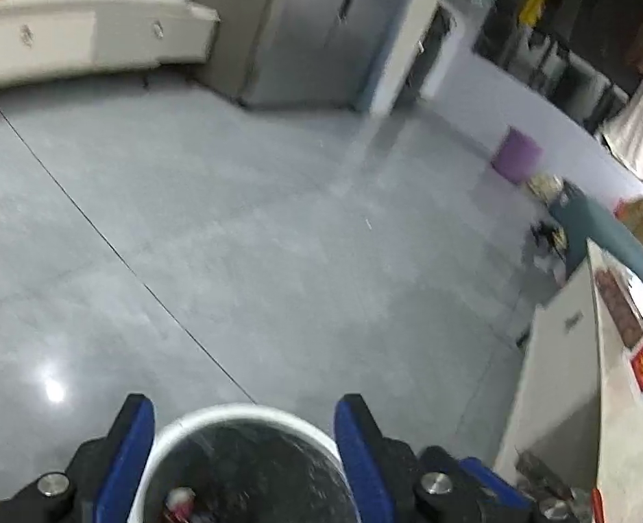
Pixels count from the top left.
depth of the spot at [512, 227]
Report lengths in metres.
From the look of it, the spot at [512, 227] is 2.15 m from the camera.
depth of the spot at [546, 106]
Report lengths in metres.
From the look of it, the spot at [546, 106] is 3.02 m from the camera.
depth of the spot at [238, 263]
Report lengths in metres.
From the look of it, the spot at [238, 263] is 1.00 m from the camera.
depth of the spot at [103, 256]
Report lengths in metres.
From the look of it, the spot at [103, 256] is 0.83 m from the camera.
depth of the spot at [189, 22]
Report lengths in metres.
From the look of it, the spot at [189, 22] is 1.53 m from the camera.
depth of the spot at [428, 198]
Report lengths in metres.
From the look of it, the spot at [428, 198] is 1.87 m from the camera.
How far back from the lens is the spot at [249, 113] (metres)?
The spot at [249, 113] is at a depth of 1.79 m.
Measure the spot at [546, 106] to the spot at [512, 227], straight line. Report lengths in metres.
Between the spot at [546, 106] and the spot at [512, 227], the distance is 1.66 m.
